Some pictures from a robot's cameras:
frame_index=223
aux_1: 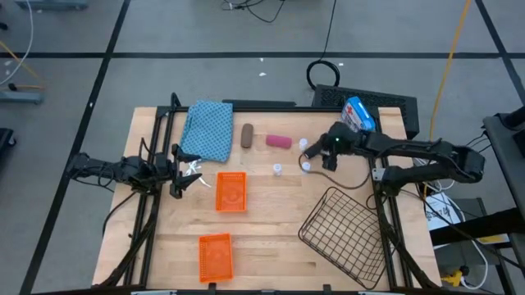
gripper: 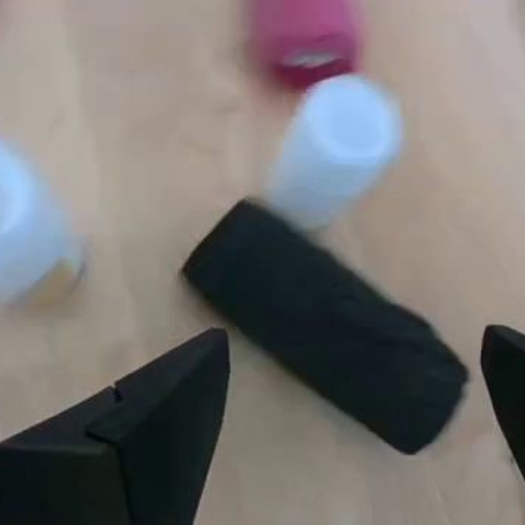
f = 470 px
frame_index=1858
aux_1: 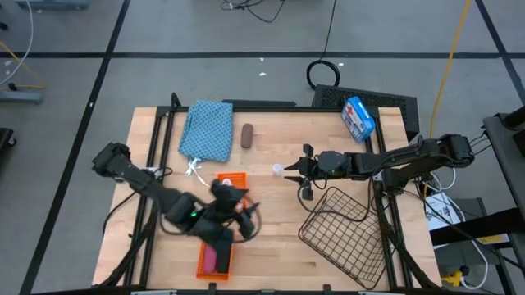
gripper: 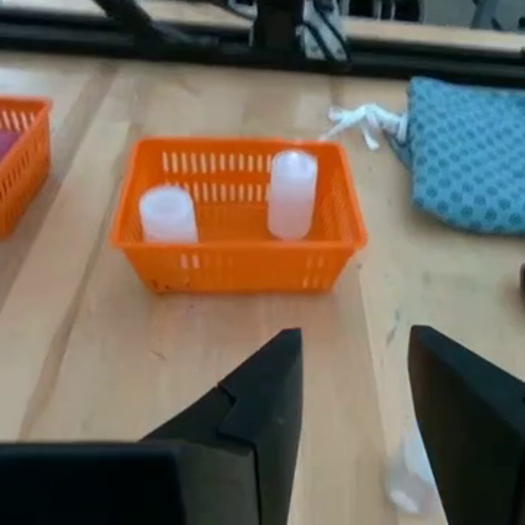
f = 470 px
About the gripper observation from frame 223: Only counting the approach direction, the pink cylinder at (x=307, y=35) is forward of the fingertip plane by 96 mm.
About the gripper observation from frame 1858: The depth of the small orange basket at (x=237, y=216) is 366 mm.
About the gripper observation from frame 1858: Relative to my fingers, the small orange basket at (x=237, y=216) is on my left.
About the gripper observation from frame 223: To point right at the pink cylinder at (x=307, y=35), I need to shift 11 mm left and 75 mm up.
